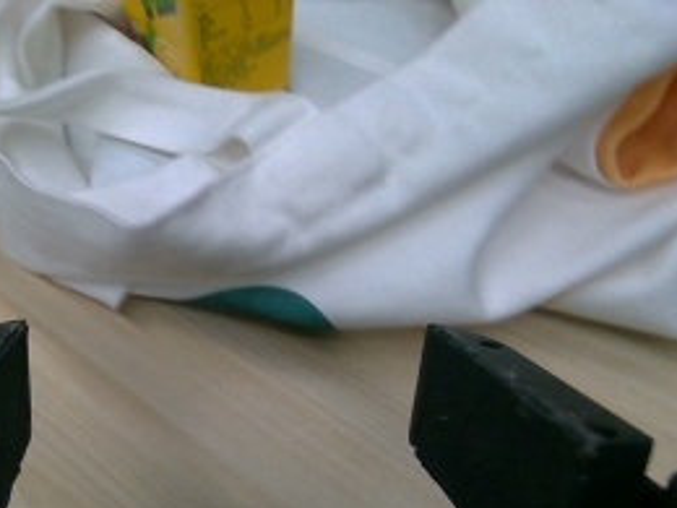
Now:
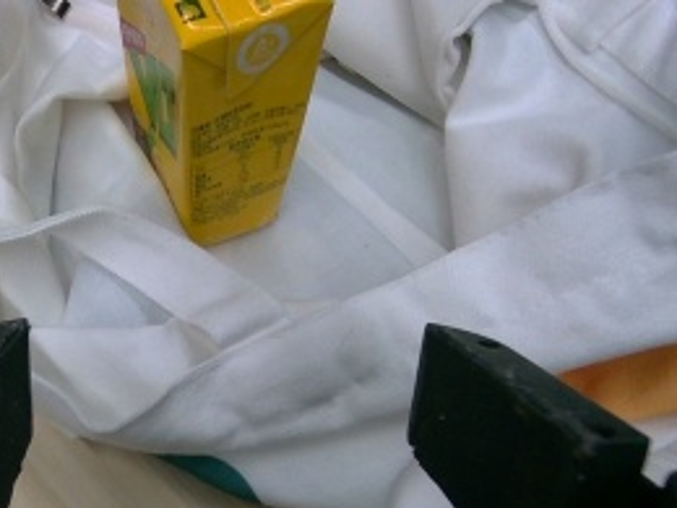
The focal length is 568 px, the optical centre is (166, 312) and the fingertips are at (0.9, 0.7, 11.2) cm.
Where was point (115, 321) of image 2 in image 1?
[140, 173]
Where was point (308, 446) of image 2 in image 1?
[367, 245]
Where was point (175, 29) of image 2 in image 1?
out of view
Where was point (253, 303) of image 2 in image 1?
[281, 105]
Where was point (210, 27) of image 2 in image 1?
out of view
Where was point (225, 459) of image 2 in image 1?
[277, 284]
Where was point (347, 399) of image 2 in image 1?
[400, 177]
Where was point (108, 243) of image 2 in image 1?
[122, 114]
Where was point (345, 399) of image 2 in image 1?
[397, 177]
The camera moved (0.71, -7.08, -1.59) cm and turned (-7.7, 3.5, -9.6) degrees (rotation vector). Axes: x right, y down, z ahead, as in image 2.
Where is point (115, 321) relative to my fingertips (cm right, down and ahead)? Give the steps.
Same point in image 1: (140, 173)
Lens distortion: small
With the camera's turn undone = (140, 173) rotated by (7.7, -3.5, 9.6) degrees = (135, 83)
Parallax in y = 83 − 321 = -238 px
Pixels from centre = 83 − 312 = -229 px
Depth = (focal length × move down − pixels from centre × move ahead) / parallax = (568 × (-7.08) − (-229) × (-1.59)) / (-238) = (-4021.44 − 364.11) / (-238) = -4385.55 / (-238) = 18.4 cm
Right of the camera = (x − centre x) × depth / focal length = (115 − 166) × 18.4 / 568 = -1.7 cm
Down from the camera = (y − centre y) × depth / focal length = (321 − 312) × 18.4 / 568 = 0.3 cm
Offset = (right, down, depth) − fingertips = (-1.7, 0.3, 18.4) − (0.9, 0.7, 11.2) = (-2.6, -0.4, 7.2) cm
Is that point where the fingertips would close? no
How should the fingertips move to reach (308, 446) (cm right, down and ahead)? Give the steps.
Same point in image 1: (367, 245)
Lens distortion: small
With the camera's turn undone = (367, 245) rotated by (7.7, -3.5, 9.6) degrees = (347, 200)
Parallax in y = 200 − 446 = -246 px
Pixels from centre = 200 − 312 = -112 px
Depth = (focal length × move down − pixels from centre × move ahead) / parallax = (568 × (-7.08) − (-112) × (-1.59)) / (-246) = (-4021.44 − 178.08) / (-246) = -4199.52 / (-246) = 17.1 cm
Right of the camera = (x − centre x) × depth / focal length = (308 − 166) × 17.1 / 568 = 4.3 cm
Down from the camera = (y − centre y) × depth / focal length = (446 − 312) × 17.1 / 568 = 4.0 cm
Offset = (right, down, depth) − fingertips = (4.3, 4.0, 17.1) − (0.9, 0.7, 11.2) = (3.4, 3.3, 5.9) cm
Is that point where the fingertips would close? no
